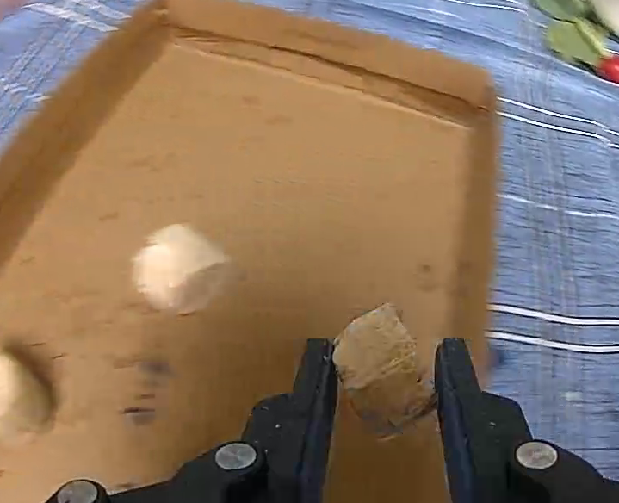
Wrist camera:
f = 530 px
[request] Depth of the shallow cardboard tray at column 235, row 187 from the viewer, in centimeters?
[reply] About 24.8 cm.
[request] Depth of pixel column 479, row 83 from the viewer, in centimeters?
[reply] About 26.9 cm.
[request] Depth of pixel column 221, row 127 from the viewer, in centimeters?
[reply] About 26.9 cm.
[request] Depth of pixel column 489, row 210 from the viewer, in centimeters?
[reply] About 21.9 cm.
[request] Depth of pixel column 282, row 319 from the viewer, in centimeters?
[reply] About 21.3 cm.
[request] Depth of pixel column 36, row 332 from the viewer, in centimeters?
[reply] About 19.6 cm.
